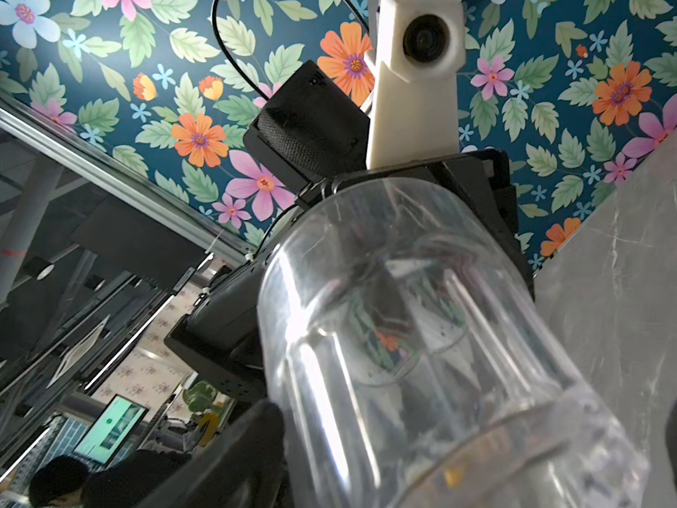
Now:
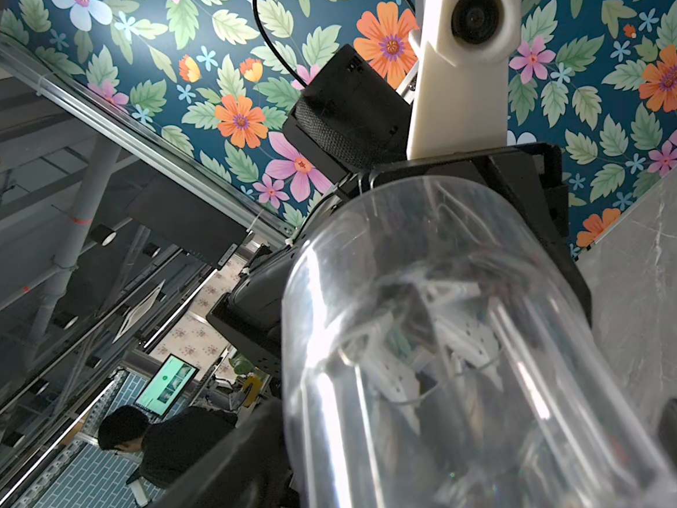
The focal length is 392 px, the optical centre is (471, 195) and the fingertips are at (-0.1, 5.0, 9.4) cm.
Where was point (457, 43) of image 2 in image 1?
[408, 62]
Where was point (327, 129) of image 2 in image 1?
[290, 140]
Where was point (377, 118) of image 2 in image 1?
[339, 130]
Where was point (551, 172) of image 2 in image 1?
[500, 175]
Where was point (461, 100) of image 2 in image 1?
[415, 113]
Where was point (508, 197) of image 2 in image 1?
[460, 195]
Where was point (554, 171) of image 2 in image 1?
[502, 174]
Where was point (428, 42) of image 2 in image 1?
[382, 61]
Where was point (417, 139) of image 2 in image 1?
[376, 149]
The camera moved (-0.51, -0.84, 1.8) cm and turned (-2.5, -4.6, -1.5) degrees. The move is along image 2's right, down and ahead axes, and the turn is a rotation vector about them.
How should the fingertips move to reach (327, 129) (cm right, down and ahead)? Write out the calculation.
Same point in image 1: (290, 140)
Lens distortion: small
Without the rotation = (290, 140) rotated by (2.5, 4.6, 1.5) degrees = (327, 120)
Disparity in y = 120 - 129 = -9 px, too small to triangulate
Depth ≈ 23.1 cm
Right of the camera ≈ -8.5 cm
Down from the camera ≈ -3.6 cm
Offset = (right, down, depth) - fingertips = (-8.5, -3.6, 23.1) - (-0.1, 5.0, 9.4) = (-8.4, -8.6, 13.7) cm
If I closed now, would that point be between the fingertips? no
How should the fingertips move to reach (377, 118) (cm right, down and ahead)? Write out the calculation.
Same point in image 1: (339, 130)
Lens distortion: small
Without the rotation = (339, 130) rotated by (2.5, 4.6, 1.5) degrees = (374, 111)
Disparity in y = 111 - 118 = -7 px, too small to triangulate
Depth ≈ 23.4 cm
Right of the camera ≈ -5.6 cm
Down from the camera ≈ -4.3 cm
Offset = (right, down, depth) - fingertips = (-5.6, -4.3, 23.4) - (-0.1, 5.0, 9.4) = (-5.5, -9.3, 14.0) cm
If I closed now, would that point be between the fingertips? no
